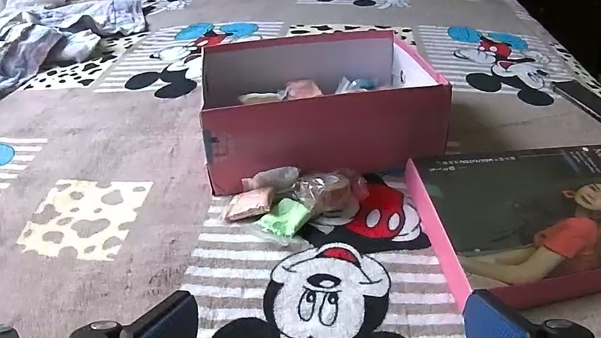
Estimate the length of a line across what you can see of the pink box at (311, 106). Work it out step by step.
Physical size ≈ 26.6 cm
Edge pixels: (201, 122), (450, 87)
Size in pixels = √((450 - 201)² + (122 - 87)²) = 251 px
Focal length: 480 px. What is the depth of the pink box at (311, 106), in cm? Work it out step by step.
Depth = focal length · physical size / size in pixels = 480 · 26.6 / 251 = 50.9 cm
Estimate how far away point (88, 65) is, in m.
0.846
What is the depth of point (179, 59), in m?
0.842
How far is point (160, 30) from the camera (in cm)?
99.9
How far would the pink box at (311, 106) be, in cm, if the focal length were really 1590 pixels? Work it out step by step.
Depth = focal length · physical size / size in pixels = 1590 · 26.6 / 251 = 168.5 cm
